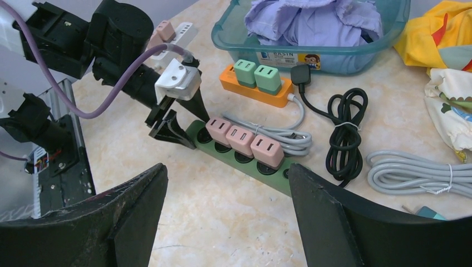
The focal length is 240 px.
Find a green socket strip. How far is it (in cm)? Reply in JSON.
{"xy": [276, 180], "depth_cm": 35.9}
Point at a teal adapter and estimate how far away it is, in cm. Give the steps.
Pixel: (268, 75)
Edge pixels: (268, 66), (268, 93)
Size in pixels = 93 − 66 = 27 px
Real size ≈ 4.8 cm
Depth = focal length × real size / size in pixels = 240 × 4.8 / 27 = 42.7 cm
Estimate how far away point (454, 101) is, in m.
0.330
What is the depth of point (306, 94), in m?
0.465
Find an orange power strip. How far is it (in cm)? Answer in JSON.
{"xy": [278, 100], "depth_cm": 45.0}
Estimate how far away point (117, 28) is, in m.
0.292
